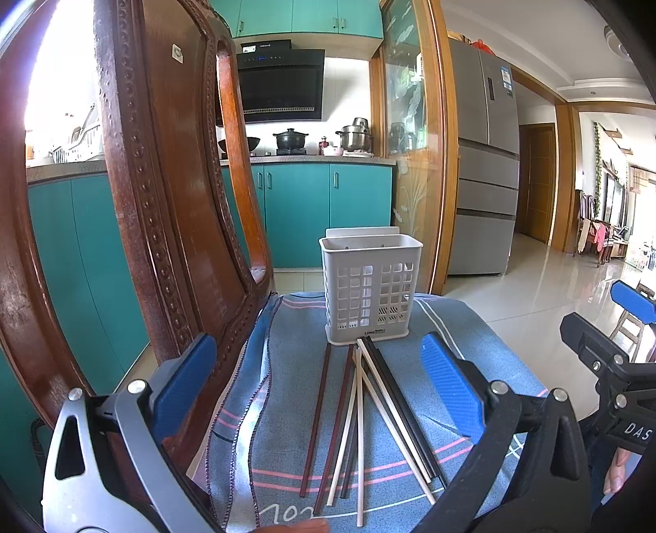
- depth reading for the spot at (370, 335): 37.8 centimeters
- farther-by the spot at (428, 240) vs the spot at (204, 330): 93.9 centimeters
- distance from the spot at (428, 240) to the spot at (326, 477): 115.8 centimeters
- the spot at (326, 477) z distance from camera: 17.1 centimeters
